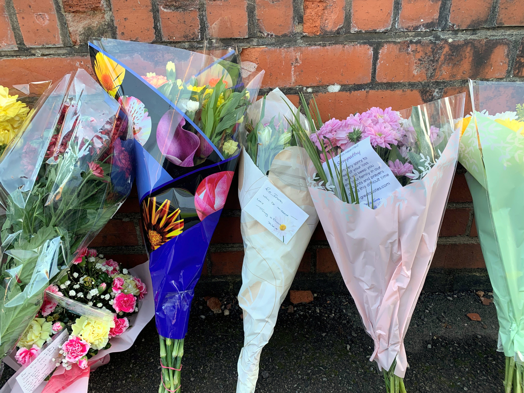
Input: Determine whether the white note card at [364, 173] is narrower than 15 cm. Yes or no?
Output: Yes
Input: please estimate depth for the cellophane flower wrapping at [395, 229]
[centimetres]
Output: About 50.6 cm
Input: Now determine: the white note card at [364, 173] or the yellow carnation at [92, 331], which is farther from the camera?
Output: The yellow carnation
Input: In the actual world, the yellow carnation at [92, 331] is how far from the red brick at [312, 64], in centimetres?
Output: About 56.5 cm
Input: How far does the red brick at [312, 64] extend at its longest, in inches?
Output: About 8.8 in
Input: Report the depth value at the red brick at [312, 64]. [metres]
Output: About 0.698 m
